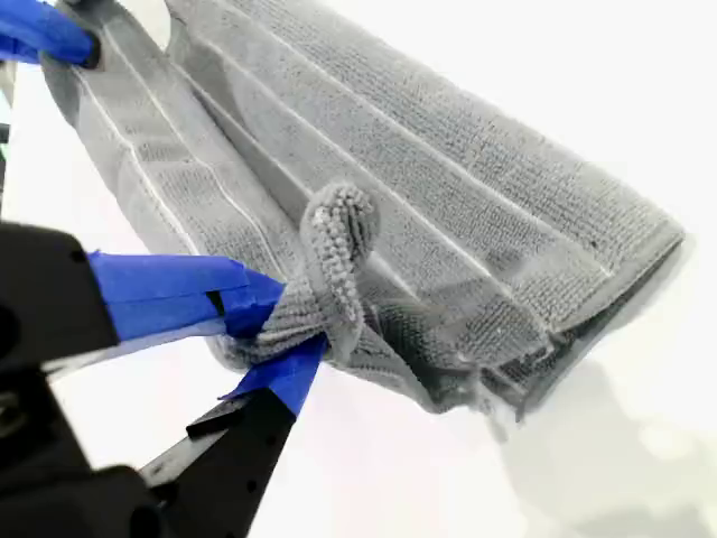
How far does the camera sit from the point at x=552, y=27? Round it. about 17 cm
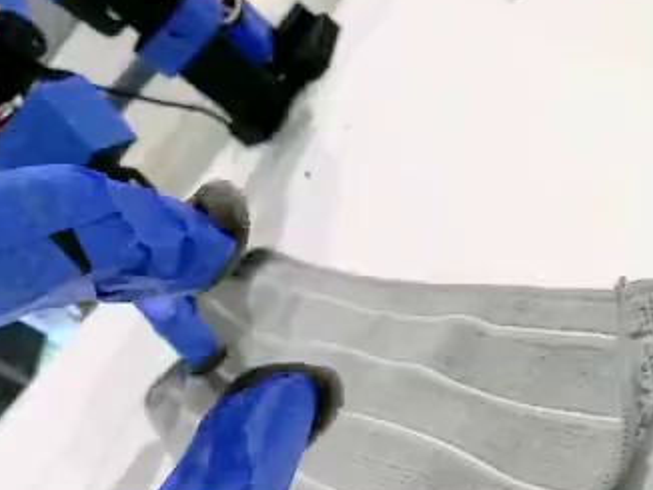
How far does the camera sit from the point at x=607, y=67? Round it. about 36 cm
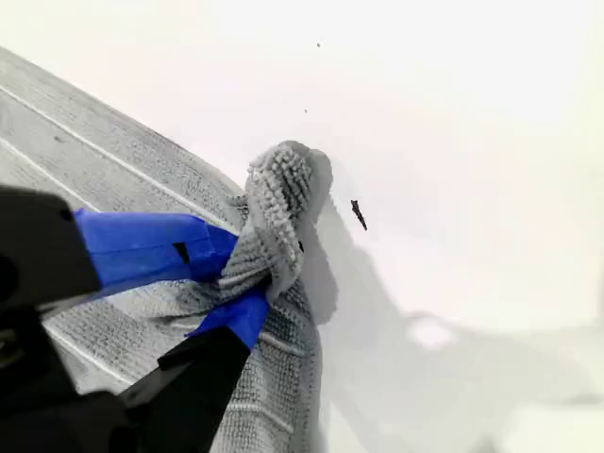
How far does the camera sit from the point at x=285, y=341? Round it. about 13 cm
